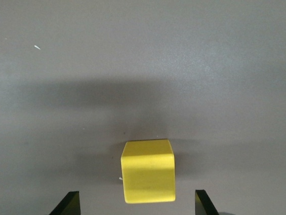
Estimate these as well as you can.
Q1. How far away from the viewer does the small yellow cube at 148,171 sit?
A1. around 18.3cm

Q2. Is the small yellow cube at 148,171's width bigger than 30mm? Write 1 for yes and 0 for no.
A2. 1

